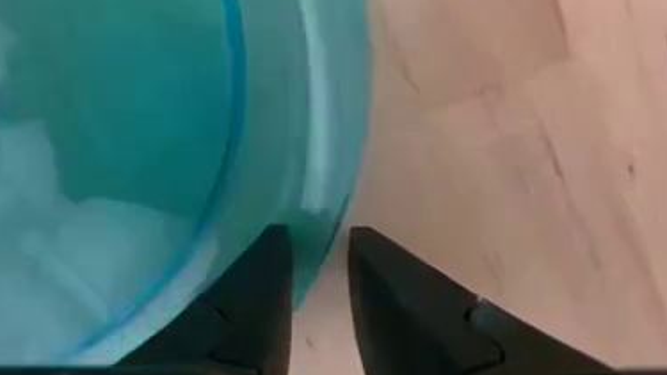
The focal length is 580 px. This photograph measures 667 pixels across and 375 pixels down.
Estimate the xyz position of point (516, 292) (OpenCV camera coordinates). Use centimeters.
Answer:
(3.2, 1.8, 10.7)

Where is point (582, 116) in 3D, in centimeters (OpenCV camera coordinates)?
(4.1, -1.2, 9.9)

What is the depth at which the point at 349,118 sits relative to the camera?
0.336 feet

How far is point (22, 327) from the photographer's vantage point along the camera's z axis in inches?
4.63

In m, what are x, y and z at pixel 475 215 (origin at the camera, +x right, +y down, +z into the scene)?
(0.025, 0.005, 0.104)

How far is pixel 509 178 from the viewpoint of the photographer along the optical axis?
0.103 m

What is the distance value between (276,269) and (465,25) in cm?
5.1

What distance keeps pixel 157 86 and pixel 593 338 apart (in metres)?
0.090

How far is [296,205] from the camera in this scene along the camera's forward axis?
0.348ft

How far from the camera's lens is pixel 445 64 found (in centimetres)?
9.9

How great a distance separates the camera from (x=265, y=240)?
3.79 inches

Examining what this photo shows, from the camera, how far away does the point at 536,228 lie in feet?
0.341

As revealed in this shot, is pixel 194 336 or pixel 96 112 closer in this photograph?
pixel 194 336

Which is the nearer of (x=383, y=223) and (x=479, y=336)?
(x=479, y=336)

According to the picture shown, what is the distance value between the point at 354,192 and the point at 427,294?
30mm

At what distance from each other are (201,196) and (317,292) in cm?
2.8

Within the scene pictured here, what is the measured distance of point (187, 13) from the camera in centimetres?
9.9

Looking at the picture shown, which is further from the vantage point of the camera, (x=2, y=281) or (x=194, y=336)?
(x=2, y=281)

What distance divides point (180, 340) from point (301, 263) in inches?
1.83

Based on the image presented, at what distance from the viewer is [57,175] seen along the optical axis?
0.110 meters

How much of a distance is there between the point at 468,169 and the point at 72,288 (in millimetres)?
82
